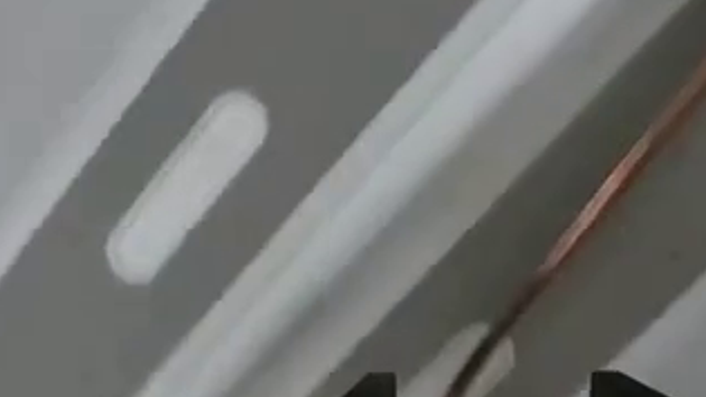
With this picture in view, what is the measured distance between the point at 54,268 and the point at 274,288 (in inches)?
1.78

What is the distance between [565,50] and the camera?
0.394 feet

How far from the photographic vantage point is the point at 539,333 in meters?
0.128

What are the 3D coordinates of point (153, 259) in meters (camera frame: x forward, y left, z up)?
(0.143, 0.037, -0.012)

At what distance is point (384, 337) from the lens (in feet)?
0.439

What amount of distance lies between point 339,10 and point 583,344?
0.238 ft

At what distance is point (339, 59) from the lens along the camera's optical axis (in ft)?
0.426

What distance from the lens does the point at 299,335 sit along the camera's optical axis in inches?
5.39

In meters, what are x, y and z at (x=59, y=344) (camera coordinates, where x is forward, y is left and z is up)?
(0.150, 0.058, -0.029)

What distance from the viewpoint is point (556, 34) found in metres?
0.120

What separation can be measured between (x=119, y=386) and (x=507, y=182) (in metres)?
0.086

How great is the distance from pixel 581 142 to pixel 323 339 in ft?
0.193

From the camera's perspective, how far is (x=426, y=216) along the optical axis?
5.09 inches

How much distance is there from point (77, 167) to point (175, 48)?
3.0 centimetres

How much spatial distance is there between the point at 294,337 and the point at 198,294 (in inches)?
0.79

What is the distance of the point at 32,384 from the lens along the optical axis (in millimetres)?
153

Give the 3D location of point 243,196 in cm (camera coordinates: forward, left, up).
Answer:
(13.7, 2.0, 0.0)

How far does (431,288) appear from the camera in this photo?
13.1 cm
